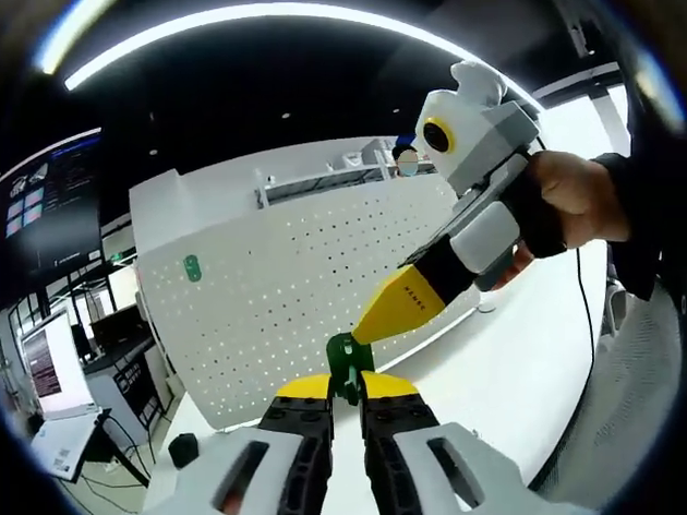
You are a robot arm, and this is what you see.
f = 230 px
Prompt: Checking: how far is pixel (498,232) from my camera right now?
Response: 3.2 inches

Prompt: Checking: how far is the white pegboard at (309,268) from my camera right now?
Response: 15.5 inches

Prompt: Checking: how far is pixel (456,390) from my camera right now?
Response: 11.7 inches

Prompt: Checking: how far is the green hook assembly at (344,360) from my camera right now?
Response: 4.4 inches

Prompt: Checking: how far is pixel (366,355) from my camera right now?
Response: 4.5 inches

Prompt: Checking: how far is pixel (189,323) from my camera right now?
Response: 12.4 inches

